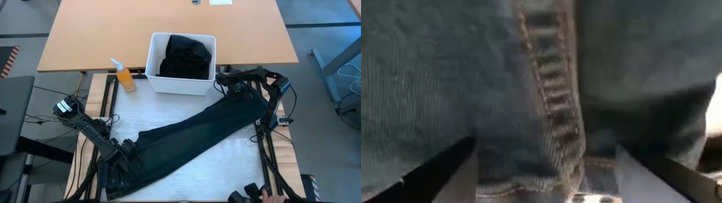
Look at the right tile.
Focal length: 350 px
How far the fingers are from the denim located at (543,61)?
4.0 centimetres from the fingertips.
